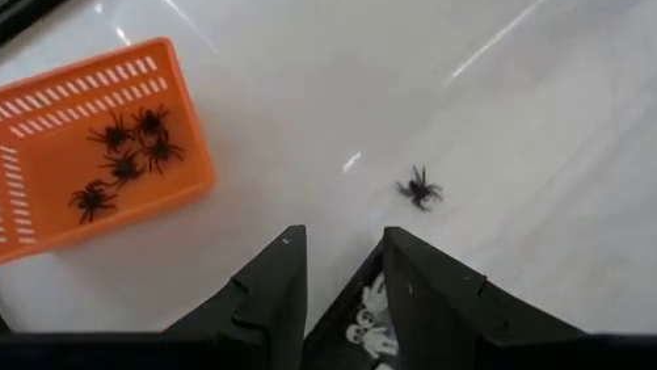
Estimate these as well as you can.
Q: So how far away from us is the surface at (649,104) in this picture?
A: 35.2 centimeters
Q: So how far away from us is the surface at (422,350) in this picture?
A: 8.1 centimeters
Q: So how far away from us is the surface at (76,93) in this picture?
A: 29.1 centimeters
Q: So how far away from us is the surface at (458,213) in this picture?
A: 32.4 centimeters
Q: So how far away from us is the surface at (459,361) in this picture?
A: 6.6 centimeters
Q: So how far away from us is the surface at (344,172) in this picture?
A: 32.6 centimeters
